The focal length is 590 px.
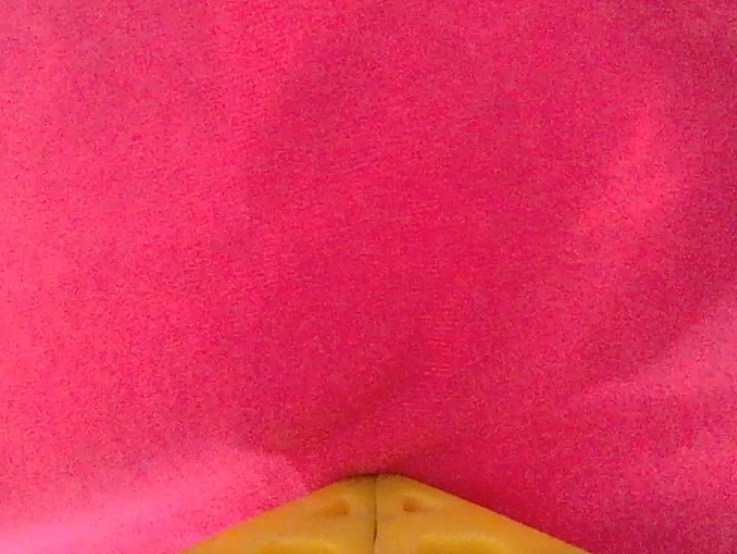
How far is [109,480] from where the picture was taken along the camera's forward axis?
9.3 centimetres

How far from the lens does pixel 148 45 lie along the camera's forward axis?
67 millimetres

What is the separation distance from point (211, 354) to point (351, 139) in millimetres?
36

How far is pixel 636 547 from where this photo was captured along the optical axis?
0.290 ft

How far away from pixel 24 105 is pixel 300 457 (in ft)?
0.20

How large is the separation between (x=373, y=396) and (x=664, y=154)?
1.96 inches

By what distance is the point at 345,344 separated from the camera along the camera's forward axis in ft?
0.27

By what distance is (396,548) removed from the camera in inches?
2.64

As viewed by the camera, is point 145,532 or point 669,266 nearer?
point 669,266

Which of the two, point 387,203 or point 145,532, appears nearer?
point 387,203

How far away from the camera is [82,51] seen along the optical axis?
6.7cm

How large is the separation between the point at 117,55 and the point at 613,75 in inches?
2.25

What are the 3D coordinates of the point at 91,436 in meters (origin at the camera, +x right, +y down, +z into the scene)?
(-0.042, 0.024, 0.089)

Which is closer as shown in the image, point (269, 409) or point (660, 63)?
point (660, 63)

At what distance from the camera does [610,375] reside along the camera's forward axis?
8.0 centimetres

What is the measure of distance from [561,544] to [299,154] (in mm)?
56

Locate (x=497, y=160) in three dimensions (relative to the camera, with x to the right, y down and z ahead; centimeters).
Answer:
(1.6, -1.4, 7.1)

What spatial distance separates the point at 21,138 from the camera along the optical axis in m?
0.07

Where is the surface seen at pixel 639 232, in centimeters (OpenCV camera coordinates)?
(3.4, -0.6, 7.3)

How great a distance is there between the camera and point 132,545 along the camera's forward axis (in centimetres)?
9.7
